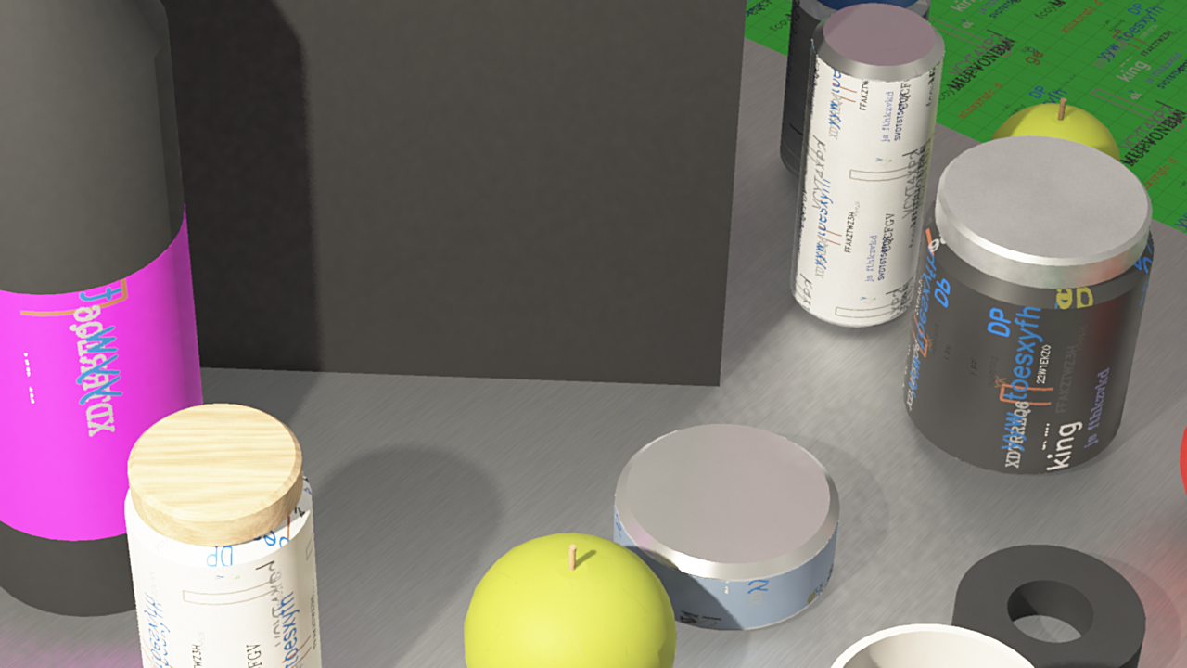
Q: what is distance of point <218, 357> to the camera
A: Roughly 112.3 cm.
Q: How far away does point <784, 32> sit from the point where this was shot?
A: Roughly 256.9 cm.
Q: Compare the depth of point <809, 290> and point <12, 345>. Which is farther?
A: Point <809, 290>.
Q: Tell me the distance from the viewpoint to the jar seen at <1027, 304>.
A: Roughly 102.6 cm.
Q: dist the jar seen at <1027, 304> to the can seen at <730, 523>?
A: Roughly 14.0 cm.
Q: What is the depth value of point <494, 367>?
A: Roughly 112.3 cm.
